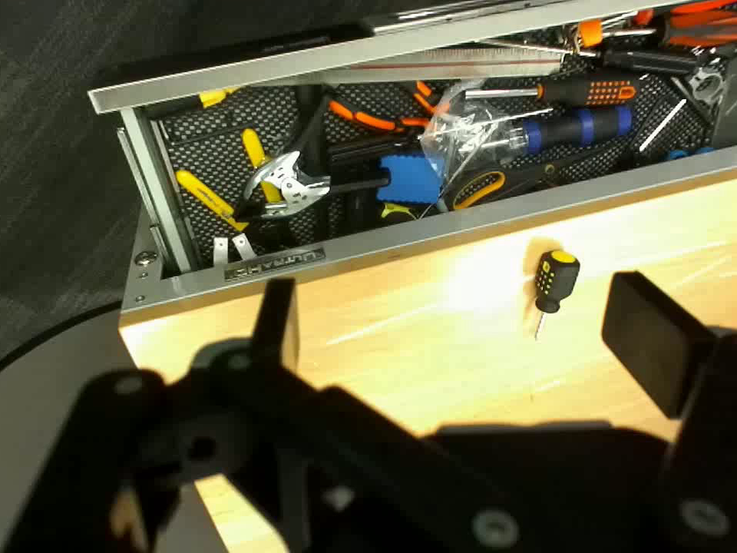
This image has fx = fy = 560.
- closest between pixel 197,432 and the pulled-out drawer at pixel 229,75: Pixel 197,432.
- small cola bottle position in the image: Not in view.
